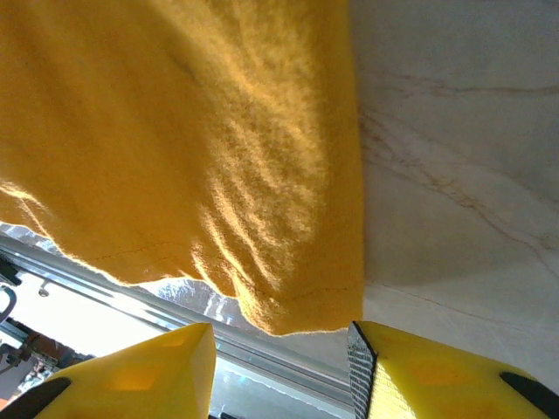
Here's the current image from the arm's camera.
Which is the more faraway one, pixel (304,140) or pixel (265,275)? Pixel (265,275)
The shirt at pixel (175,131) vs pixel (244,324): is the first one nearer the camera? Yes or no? Yes
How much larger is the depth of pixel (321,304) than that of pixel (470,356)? 2.9cm
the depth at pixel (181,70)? 6.9cm
